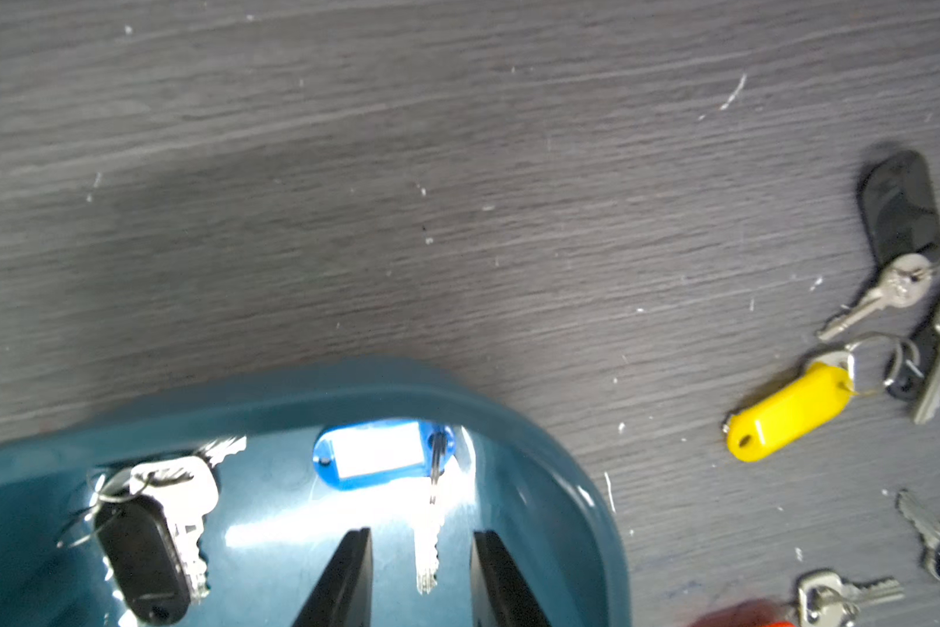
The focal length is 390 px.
Bucketing x into two bins where bin 0 is the left half, which does the key at <898, 289> fall in, column 1 or column 0? column 1
Would the yellow tag at <805, 403> appear on the right or left if this photo were shown mirrored? left
Gust hitting the yellow tag at <805, 403> on its outward-facing side: would it move left or right in the photo? left
